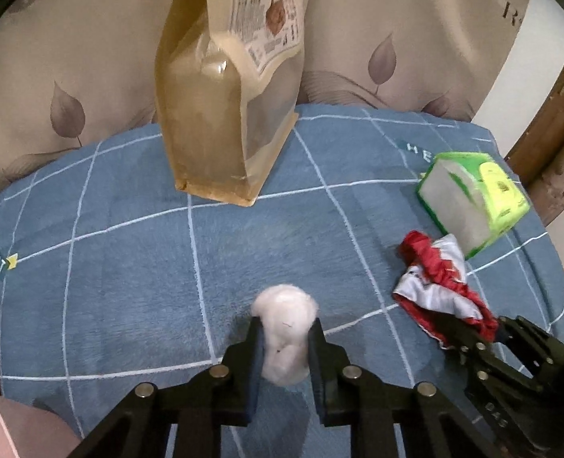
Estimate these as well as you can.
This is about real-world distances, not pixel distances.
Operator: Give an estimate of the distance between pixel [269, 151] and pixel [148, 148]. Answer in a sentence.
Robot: The direct distance between pixel [269, 151] and pixel [148, 148] works out to 14.9 cm.
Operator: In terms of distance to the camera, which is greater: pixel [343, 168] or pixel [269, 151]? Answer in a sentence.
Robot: Looking at pixel [343, 168] and pixel [269, 151], the one further back is pixel [343, 168].
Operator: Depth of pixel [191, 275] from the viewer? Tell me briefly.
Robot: The image puts pixel [191, 275] at a depth of 16.9 cm.
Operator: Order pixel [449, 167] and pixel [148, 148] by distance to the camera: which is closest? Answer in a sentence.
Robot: Looking at pixel [449, 167] and pixel [148, 148], what sits nearer the lens is pixel [449, 167].
